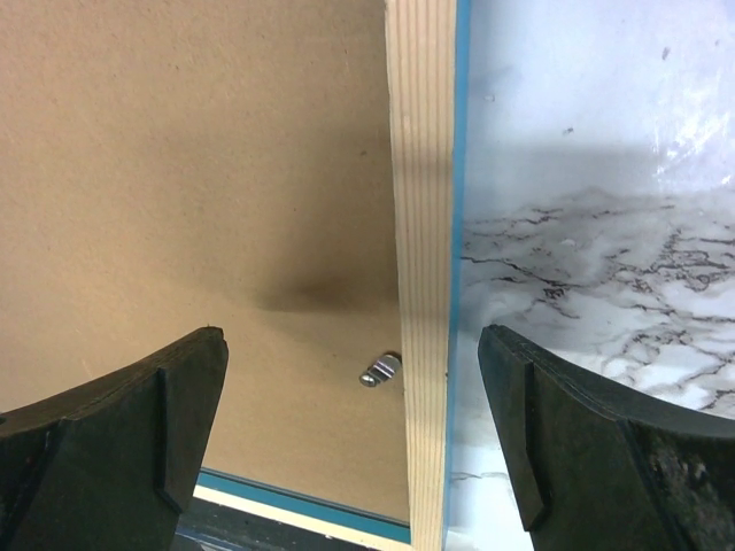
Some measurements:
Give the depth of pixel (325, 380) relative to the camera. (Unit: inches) about 7.2in
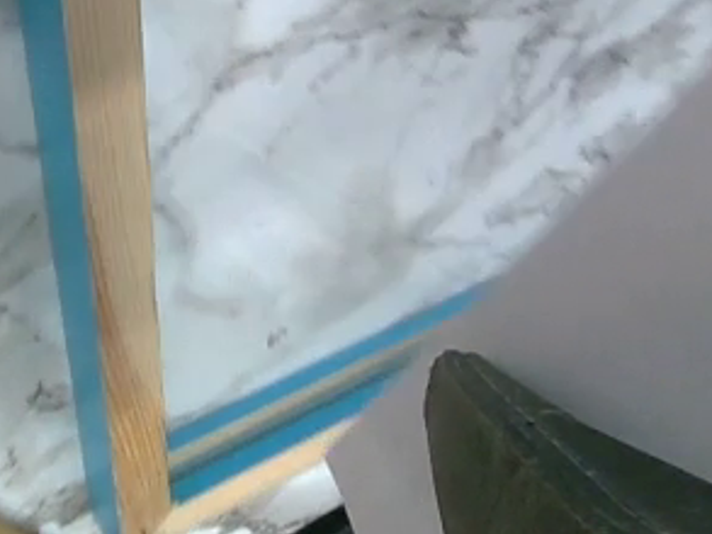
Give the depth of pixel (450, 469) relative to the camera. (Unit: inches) about 5.4in
